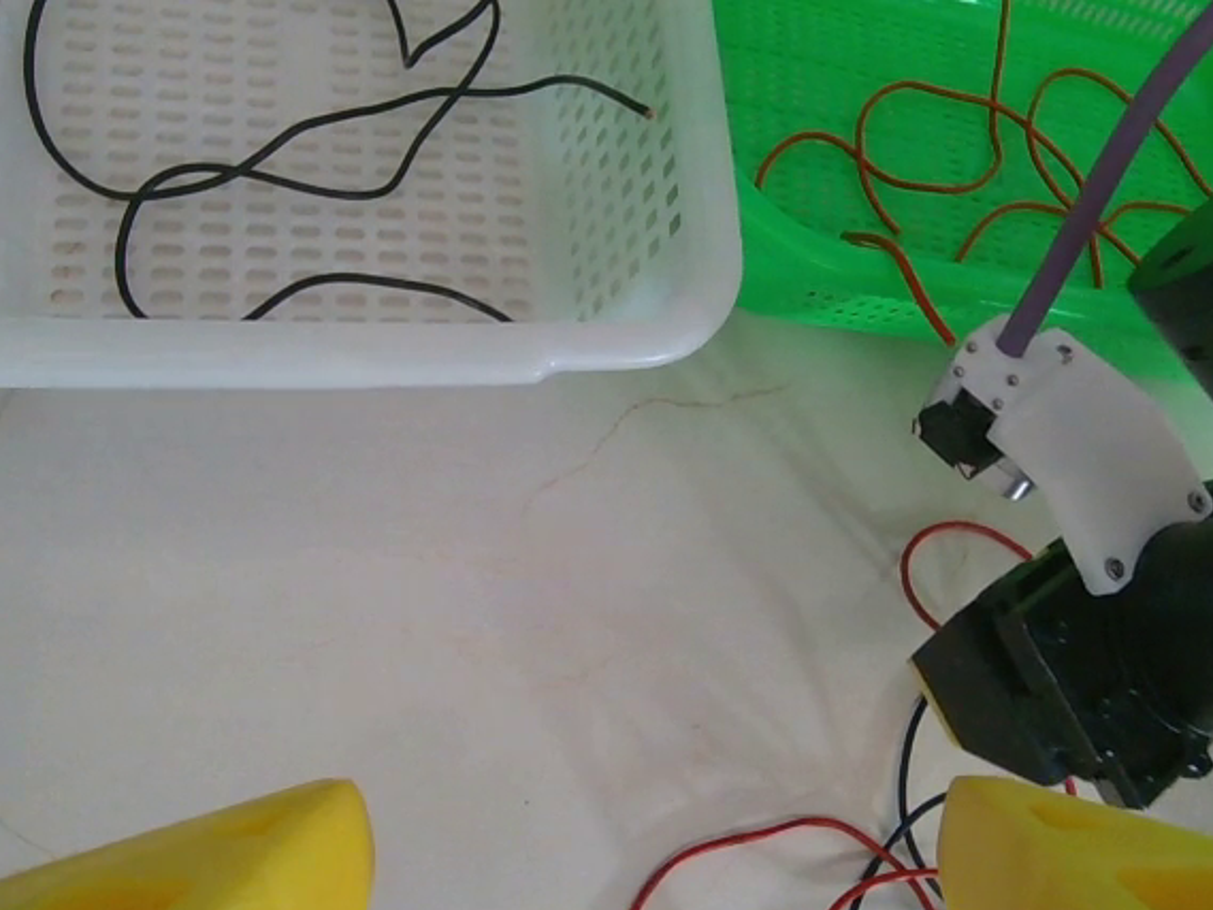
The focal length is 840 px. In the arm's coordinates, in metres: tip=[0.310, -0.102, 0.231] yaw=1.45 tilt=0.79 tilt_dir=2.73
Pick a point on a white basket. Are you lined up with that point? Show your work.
White basket: pixel (585, 214)
Where the gripper would land, going straight down: (482, 788)
Gap right in the image ≈ 0.024 m
Gap up in the image ≈ 0.206 m
Image right, in the arm's axes = (cos(yaw), sin(yaw)) = (cos(1.45), sin(1.45)) = (0.121, 0.993)
Image up, in the arm's axes = (-sin(yaw), cos(yaw)) = (-0.993, 0.121)
Move = gap right × image right + gap up × image up = 0.024 × (0.121, 0.993) + 0.206 × (-0.993, 0.121) = (-0.202, 0.049) m
New position = tip + move = (0.310, -0.102) + (-0.202, 0.049) = (0.108, -0.053) m
Length of the move = √((-0.202)² + 0.049²) = 0.208 m
Lined up (within 0.02 m)? 0.208 ≥ 0.02, so no
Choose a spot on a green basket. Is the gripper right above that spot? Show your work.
Green basket: pixel (806, 62)
Where the gripper would land, going straight down: (482, 788)
Gap right in the image ≈ 0.137 m
Gap up in the image ≈ 0.333 m
Image right, in the arm's axes = (cos(yaw), sin(yaw)) = (cos(1.45), sin(1.45)) = (0.121, 0.993)
Image up, in the arm's axes = (-sin(yaw), cos(yaw)) = (-0.993, 0.121)
Move = gap right × image right + gap up × image up = 0.137 × (0.121, 0.993) + 0.333 × (-0.993, 0.121) = (-0.314, 0.176) m
New position = tip + move = (0.310, -0.102) + (-0.314, 0.176) = (-0.004, 0.074) m
Length of the move = √((-0.314)² + 0.176²) = 0.360 m
Lined up (within 0.02 m)? 0.360 ≥ 0.02, so no
